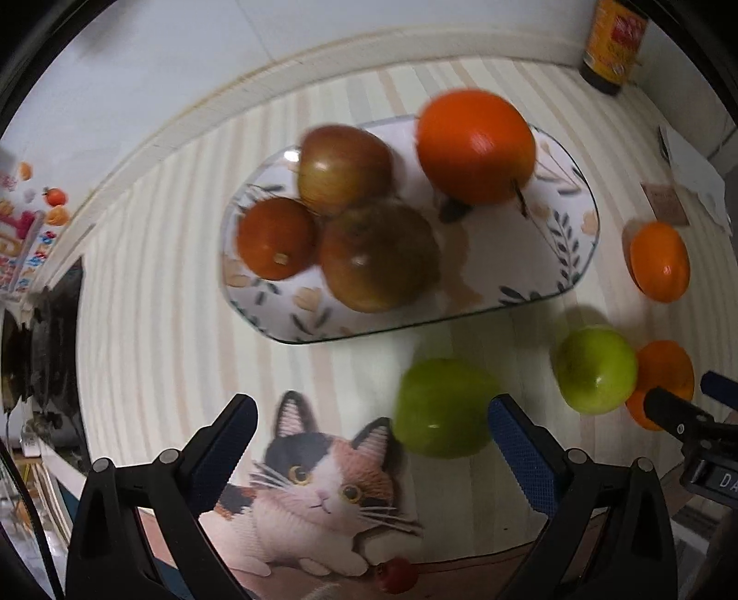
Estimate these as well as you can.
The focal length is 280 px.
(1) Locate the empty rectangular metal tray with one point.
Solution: No empty rectangular metal tray in view, so I can't say.
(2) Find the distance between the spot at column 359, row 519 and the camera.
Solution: 16.1 cm
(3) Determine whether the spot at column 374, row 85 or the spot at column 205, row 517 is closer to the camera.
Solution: the spot at column 205, row 517
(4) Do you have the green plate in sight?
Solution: no
